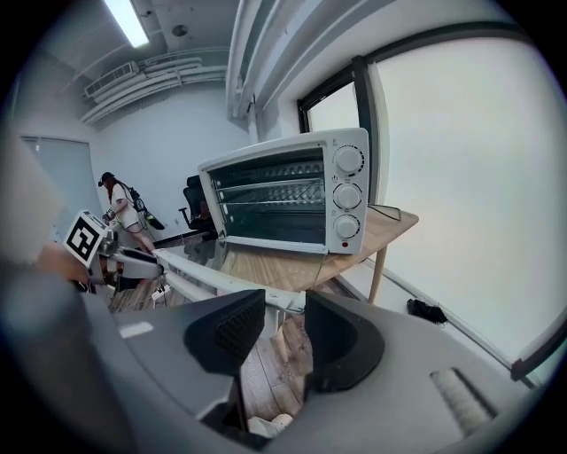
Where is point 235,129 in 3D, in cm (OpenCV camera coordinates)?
(-86.9, -162.6, 192.2)

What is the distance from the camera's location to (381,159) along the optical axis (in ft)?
2.557

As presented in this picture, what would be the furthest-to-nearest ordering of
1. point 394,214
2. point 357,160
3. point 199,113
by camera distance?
point 199,113 → point 394,214 → point 357,160

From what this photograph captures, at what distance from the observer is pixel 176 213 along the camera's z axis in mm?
2027

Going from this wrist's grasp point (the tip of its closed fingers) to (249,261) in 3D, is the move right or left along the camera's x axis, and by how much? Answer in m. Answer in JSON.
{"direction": "left", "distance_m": 0.089}

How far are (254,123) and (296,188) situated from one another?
201.7 centimetres

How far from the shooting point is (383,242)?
0.330 meters

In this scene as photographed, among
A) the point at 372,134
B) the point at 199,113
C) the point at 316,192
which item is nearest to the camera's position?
the point at 316,192

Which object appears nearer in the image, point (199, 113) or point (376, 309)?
point (376, 309)

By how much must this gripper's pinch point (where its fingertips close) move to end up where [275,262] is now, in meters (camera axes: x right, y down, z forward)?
(-0.018, 0.040, 0.213)

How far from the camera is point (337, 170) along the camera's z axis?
0.215 meters

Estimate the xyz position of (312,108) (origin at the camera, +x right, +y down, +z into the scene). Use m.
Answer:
(0.289, -1.275, 1.191)

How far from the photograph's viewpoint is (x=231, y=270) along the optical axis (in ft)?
1.017

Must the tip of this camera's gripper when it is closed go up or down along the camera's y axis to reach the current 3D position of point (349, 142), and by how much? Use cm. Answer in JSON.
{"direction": "up", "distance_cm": 18.8}

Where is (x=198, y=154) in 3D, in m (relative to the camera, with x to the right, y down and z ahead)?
(-1.457, -1.160, 1.855)

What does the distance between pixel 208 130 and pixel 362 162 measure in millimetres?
2575

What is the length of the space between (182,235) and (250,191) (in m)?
2.658

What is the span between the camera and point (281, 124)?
1.305 meters

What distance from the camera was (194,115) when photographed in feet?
5.204

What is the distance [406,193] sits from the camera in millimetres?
694

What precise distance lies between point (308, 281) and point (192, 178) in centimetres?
239.4

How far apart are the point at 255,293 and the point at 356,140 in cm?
25.2

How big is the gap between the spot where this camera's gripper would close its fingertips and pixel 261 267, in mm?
214

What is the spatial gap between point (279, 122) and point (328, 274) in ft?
5.430

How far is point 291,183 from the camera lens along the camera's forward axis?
0.930ft

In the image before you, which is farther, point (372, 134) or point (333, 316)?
point (372, 134)

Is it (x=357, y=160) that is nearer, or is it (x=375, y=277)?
(x=357, y=160)
